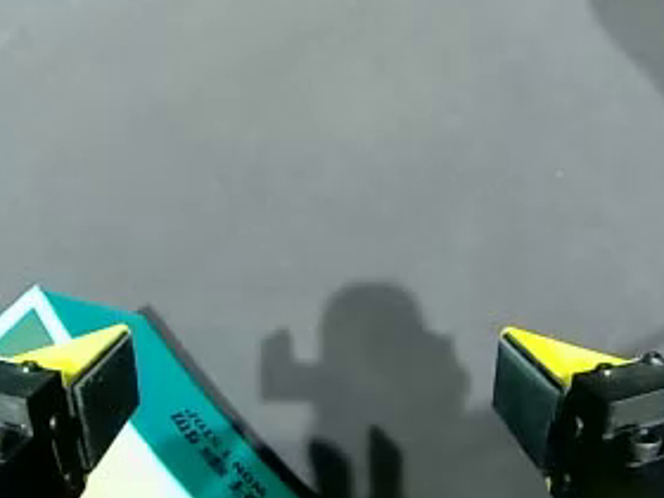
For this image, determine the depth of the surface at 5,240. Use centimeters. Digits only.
35.8
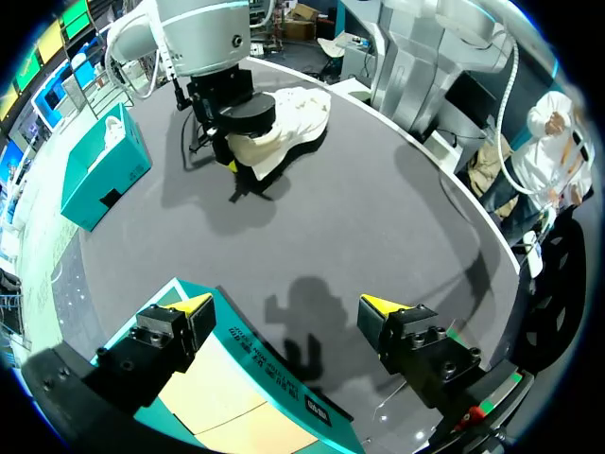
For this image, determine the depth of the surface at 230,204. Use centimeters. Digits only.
39.4
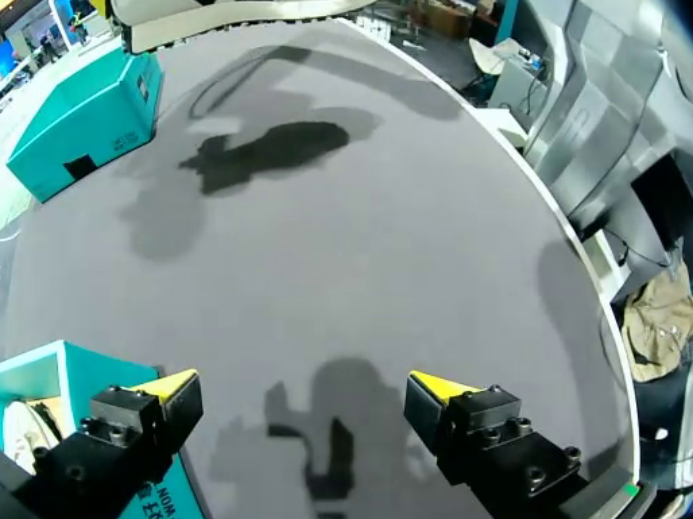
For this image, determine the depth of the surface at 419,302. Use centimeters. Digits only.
30.1
